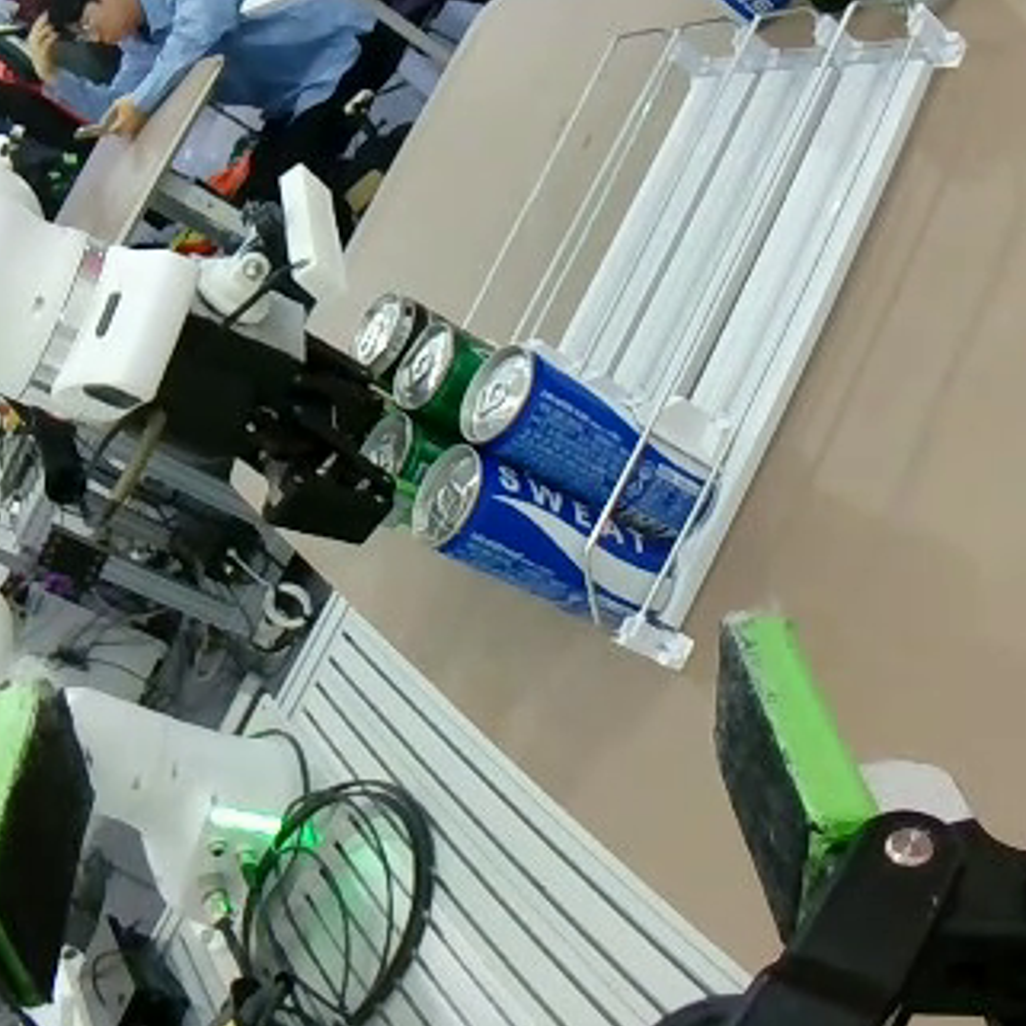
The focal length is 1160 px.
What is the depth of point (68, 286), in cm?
50.1
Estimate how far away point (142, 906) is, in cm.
118.4
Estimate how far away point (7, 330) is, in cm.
49.4
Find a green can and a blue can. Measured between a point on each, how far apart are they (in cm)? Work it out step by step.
Green can: pixel (433, 378), depth: about 61.2 cm
Blue can: pixel (525, 410), depth: about 53.1 cm
Offset across the image: about 4.8 cm
Depth offset = 61.2 - 53.1 = 8.1 cm
Total distance = sqrt(offset across the image^2 + depth offset^2) = sqrt(4.8^2 + 8.1^2) = 9.4 cm
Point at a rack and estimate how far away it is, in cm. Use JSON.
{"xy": [682, 298], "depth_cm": 69.9}
